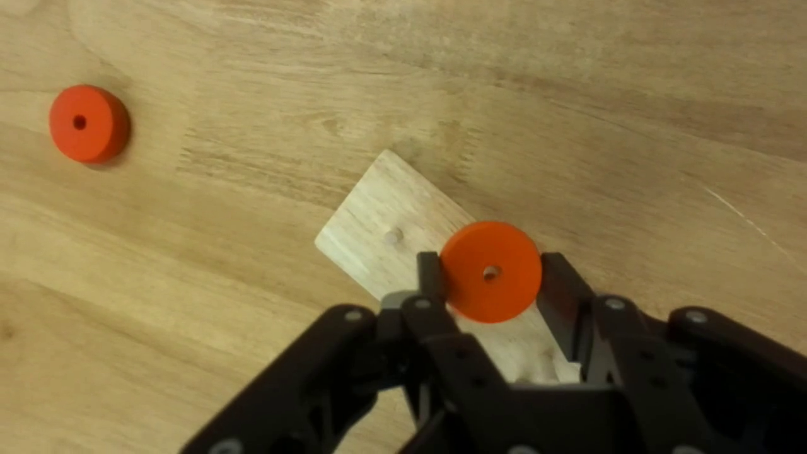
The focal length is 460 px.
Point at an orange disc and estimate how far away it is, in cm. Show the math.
Location: (504, 299)
Endpoints: (486, 221), (498, 322)
Span in the image = √((498 - 486)² + (322 - 221)²) = 102 px
True span ≈ 3.7 cm
Depth = focal length × true span / span in the image = 460 × 3.7 / 102 = 16.7 cm
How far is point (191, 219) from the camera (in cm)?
22.6
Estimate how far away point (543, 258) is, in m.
0.162
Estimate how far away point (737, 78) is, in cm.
18.3
